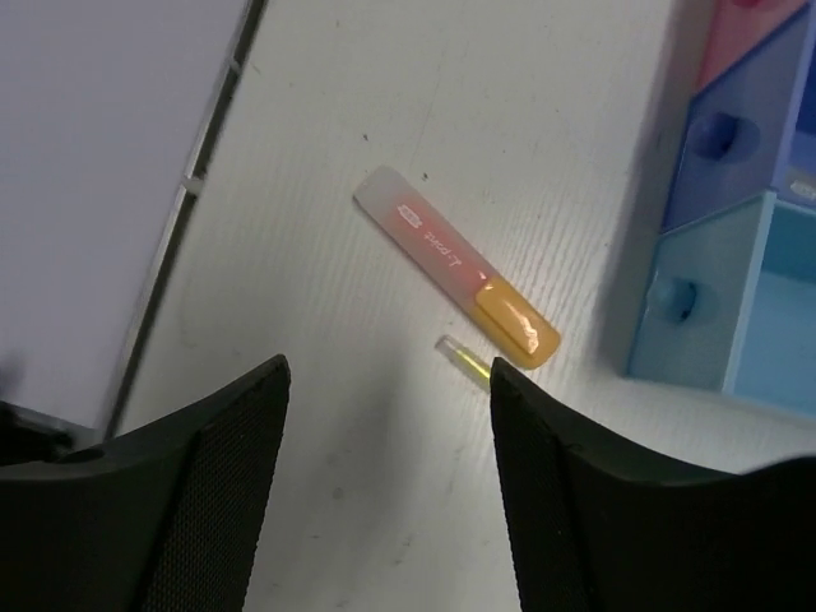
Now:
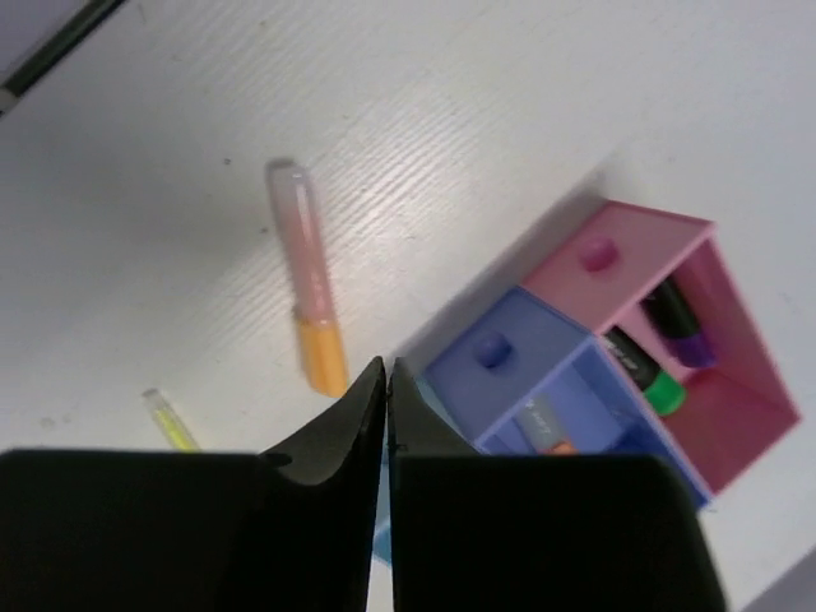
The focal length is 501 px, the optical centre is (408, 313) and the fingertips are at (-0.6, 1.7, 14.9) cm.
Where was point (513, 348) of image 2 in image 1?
[739, 118]
